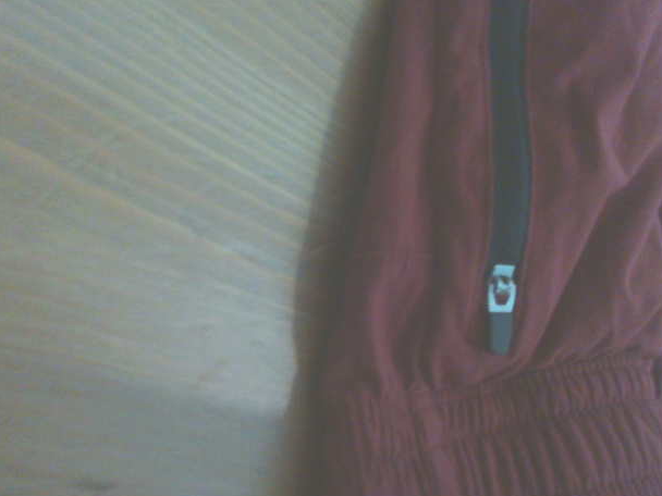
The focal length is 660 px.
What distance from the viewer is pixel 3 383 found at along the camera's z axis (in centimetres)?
10.8

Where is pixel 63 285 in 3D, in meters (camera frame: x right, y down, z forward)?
(-0.047, 0.007, 0.115)

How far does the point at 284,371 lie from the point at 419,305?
0.035 m

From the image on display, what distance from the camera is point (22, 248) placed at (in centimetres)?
11.1

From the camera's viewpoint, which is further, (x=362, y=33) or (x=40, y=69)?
(x=362, y=33)

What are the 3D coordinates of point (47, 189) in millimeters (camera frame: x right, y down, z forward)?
(-49, -10, 114)

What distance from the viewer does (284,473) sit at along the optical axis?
146 millimetres

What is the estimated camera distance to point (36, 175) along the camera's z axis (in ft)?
0.369

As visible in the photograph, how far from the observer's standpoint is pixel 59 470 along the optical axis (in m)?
0.114

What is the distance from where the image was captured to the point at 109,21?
0.400ft

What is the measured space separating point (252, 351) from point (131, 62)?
6.3 centimetres

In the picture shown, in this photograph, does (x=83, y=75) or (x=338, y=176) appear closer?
(x=83, y=75)

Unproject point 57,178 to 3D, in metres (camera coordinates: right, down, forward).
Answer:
(-0.047, -0.012, 0.115)

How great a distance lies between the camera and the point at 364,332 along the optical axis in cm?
14.9

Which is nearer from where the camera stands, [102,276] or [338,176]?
[102,276]

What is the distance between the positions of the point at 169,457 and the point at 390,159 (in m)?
0.080

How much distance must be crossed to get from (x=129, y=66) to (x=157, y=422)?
0.068 metres

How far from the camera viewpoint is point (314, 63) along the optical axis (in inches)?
6.09

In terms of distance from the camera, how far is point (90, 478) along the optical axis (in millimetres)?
117

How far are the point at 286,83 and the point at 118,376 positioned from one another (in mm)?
73
